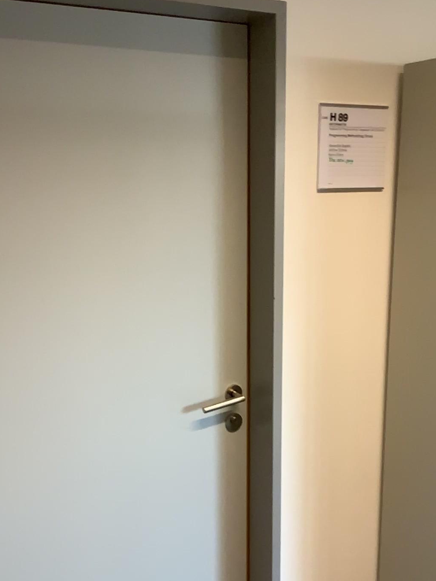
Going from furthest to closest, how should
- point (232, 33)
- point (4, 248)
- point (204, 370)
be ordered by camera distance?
1. point (204, 370)
2. point (232, 33)
3. point (4, 248)

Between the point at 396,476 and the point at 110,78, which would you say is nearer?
the point at 110,78

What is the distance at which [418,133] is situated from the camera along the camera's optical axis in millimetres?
1756

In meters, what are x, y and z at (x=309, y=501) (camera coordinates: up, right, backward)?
(-0.60, 0.26, -1.92)

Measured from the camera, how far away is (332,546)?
6.52ft

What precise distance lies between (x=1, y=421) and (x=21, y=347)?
0.18 m

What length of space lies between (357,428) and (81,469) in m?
0.78

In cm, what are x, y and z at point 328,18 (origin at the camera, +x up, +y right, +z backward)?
(68, 28, -171)

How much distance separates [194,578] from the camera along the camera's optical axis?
77.4 inches

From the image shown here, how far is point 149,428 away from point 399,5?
1.29m

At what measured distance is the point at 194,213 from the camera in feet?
5.86

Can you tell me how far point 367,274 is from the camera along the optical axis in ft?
6.17

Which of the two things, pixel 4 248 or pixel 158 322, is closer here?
pixel 4 248

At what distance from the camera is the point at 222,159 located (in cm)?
179

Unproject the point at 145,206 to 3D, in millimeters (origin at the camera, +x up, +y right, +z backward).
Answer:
(208, -178, -1719)

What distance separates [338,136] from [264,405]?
74 centimetres

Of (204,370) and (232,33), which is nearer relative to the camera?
(232,33)

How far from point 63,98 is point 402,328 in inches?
41.4

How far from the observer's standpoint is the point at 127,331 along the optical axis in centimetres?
175

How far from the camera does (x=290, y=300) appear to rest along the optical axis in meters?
1.80

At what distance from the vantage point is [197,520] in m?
1.94

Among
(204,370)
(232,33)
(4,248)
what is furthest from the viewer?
(204,370)

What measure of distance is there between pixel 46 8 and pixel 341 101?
74cm
